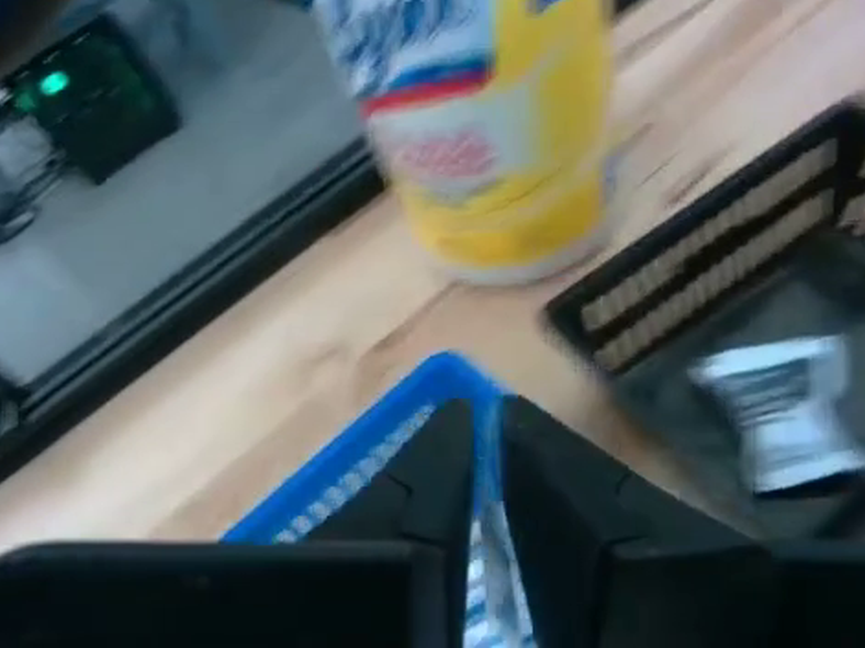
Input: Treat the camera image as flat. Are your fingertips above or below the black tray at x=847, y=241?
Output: Below.
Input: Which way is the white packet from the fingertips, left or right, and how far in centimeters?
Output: right by 11.8
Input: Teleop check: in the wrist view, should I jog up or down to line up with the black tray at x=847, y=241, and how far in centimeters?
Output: up by 0.2
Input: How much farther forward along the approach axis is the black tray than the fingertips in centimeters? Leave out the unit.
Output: 15.3
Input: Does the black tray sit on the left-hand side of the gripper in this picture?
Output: No.
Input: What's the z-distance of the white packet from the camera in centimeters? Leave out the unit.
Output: 21.9
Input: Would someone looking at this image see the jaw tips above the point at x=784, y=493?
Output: Yes.
